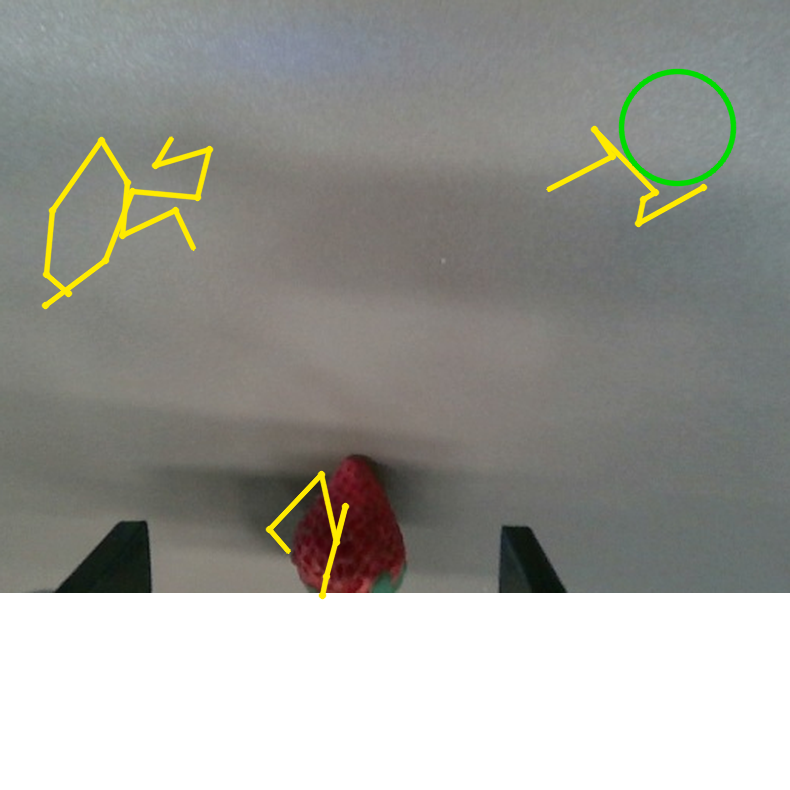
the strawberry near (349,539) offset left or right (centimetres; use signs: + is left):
-0.6
